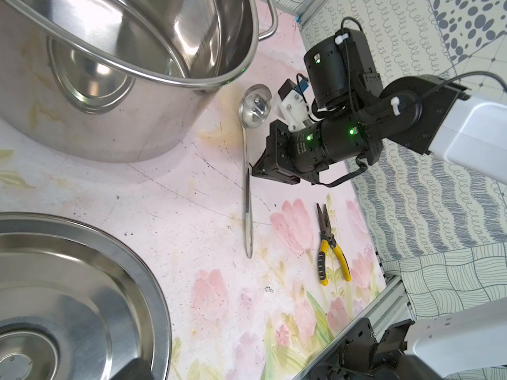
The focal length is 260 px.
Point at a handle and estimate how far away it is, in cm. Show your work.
Pixel: (324, 244)
Edges: (322, 284), (323, 239)
Apparent size = √((323 − 322)² + (284 − 239)²) = 45 px
Real size ≈ 8.5 cm
Distance = focal length × real size / apparent size = 260 × 8.5 / 45 = 49.1 cm
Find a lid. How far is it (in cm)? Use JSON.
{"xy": [39, 305], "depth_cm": 24.0}
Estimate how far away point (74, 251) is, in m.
0.272
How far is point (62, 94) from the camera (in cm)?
21.3
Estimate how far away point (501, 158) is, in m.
0.235
